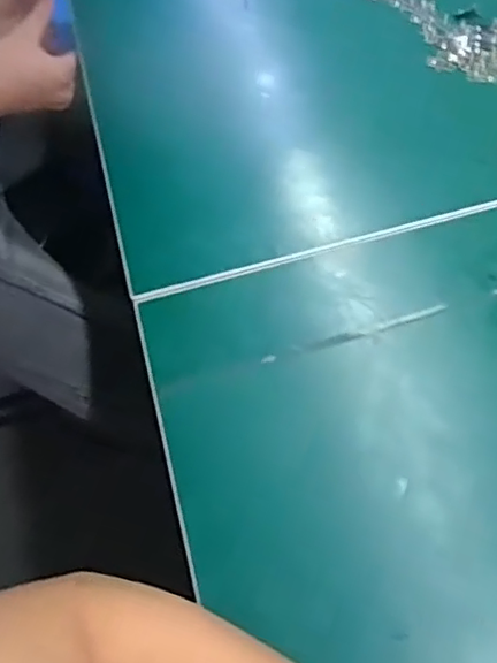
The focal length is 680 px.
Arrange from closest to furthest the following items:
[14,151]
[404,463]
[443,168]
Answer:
1. [404,463]
2. [443,168]
3. [14,151]

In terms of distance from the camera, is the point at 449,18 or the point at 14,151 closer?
the point at 449,18

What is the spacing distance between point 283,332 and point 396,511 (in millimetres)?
152

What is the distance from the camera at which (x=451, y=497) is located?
464mm

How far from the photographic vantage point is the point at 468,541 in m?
0.450

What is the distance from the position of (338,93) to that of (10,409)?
85.4cm

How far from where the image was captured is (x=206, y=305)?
0.536 meters

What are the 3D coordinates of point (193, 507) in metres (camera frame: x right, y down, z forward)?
(-0.034, 0.114, 0.473)

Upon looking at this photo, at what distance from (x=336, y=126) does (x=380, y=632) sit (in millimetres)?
466

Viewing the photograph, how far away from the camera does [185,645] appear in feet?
1.210

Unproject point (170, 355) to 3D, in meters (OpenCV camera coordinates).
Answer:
(-0.055, 0.015, 0.518)

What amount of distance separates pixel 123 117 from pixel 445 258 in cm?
33.2

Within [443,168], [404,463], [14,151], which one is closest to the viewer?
[404,463]

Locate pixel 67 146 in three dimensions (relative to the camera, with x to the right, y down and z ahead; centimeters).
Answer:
(-22.6, -23.6, 86.7)

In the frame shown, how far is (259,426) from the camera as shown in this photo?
502 millimetres

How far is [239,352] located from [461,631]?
0.235 m

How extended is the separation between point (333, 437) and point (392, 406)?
50 millimetres

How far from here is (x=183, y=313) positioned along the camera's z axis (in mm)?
533

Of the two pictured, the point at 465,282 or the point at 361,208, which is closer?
the point at 465,282

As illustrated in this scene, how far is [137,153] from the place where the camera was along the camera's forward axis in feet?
2.050

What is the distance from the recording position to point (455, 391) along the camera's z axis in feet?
1.629

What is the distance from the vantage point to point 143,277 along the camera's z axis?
551 millimetres
